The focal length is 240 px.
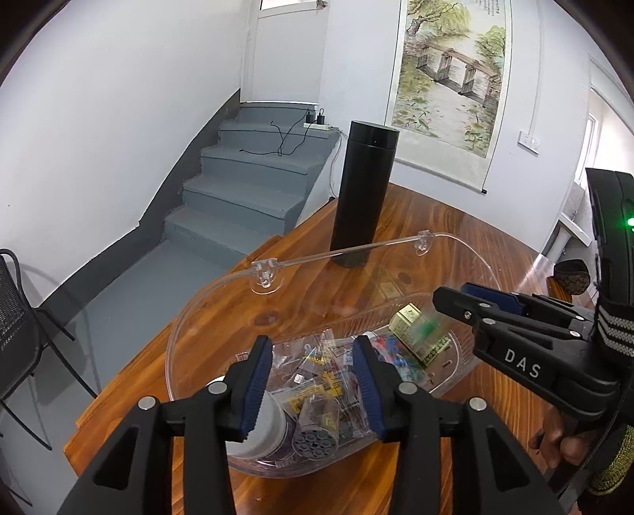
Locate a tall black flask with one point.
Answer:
(364, 198)

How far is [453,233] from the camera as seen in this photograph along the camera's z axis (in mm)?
515

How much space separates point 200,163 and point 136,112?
713 mm

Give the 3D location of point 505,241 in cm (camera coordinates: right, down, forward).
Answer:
(56.5, -10.4, 54.4)

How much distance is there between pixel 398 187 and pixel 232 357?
0.685m

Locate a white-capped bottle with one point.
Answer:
[257,430]

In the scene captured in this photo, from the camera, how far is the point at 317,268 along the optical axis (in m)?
0.360

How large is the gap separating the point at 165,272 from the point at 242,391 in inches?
60.71

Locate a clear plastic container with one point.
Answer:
(178, 345)

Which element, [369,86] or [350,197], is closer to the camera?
[350,197]

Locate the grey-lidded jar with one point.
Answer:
(315,443)

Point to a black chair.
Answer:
(16, 317)

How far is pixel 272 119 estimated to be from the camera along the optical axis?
5.145 feet

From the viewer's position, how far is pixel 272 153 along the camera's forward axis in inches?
59.07

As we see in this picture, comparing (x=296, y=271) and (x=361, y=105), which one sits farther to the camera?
(x=361, y=105)

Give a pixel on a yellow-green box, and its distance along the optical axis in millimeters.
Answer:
[419,340], 247 millimeters

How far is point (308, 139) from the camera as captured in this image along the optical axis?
138.1 centimetres

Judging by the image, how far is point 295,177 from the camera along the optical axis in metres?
1.374

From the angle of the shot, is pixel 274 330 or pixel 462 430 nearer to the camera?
pixel 462 430

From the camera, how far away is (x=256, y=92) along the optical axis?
1526mm

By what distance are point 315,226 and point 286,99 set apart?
1.628 m

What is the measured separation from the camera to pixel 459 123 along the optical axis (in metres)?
1.052

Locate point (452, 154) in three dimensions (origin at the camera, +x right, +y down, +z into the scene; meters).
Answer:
(0.868, -0.763, 1.191)
